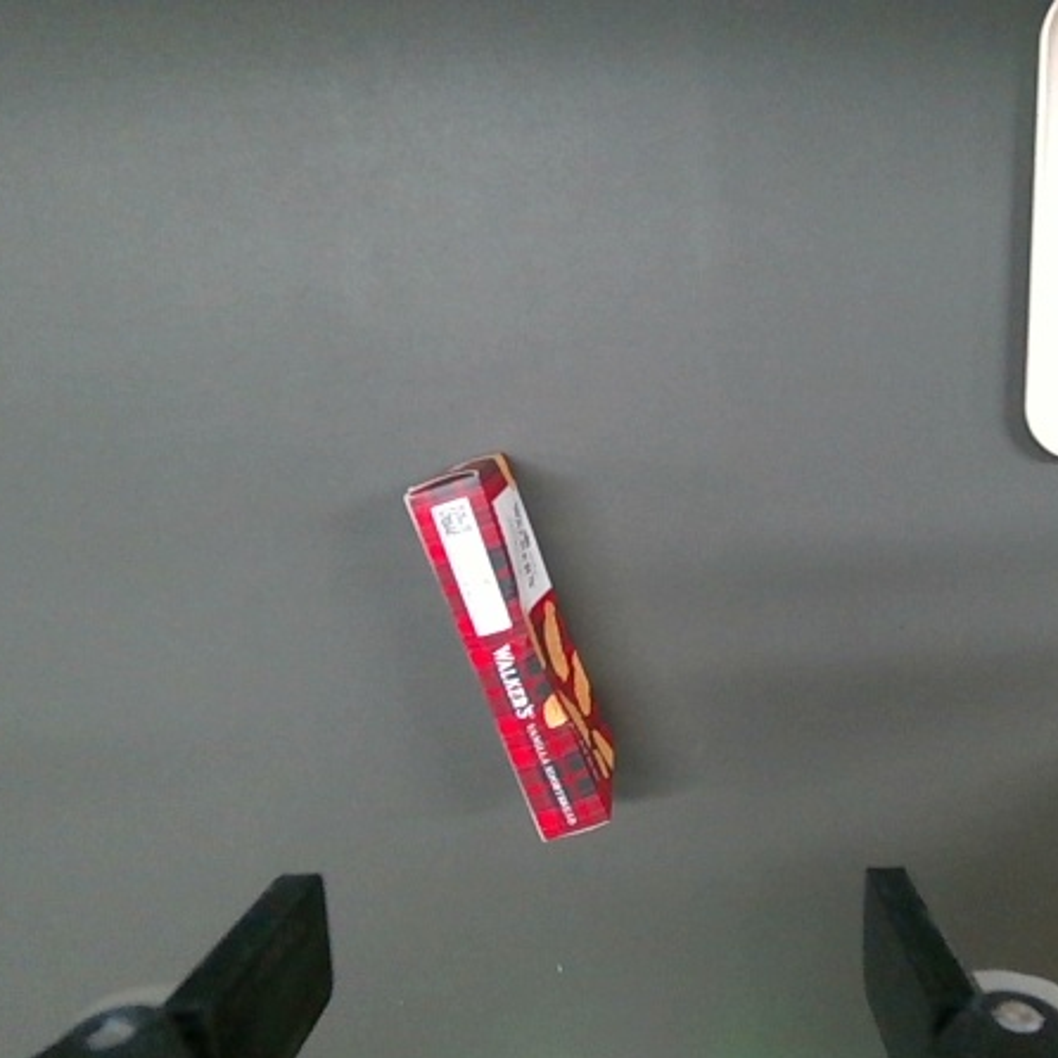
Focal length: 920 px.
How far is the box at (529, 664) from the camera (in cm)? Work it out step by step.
True span ≈ 21.8 cm
Edges: (451, 468), (595, 827)
Span in pixels = √((595 - 451)² + (827 - 468)²) = 387 px
Depth = focal length · true span / span in pixels = 920 · 21.8 / 387 = 51.8 cm
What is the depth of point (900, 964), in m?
0.120
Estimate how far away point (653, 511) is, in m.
0.578
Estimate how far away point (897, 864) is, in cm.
64.1
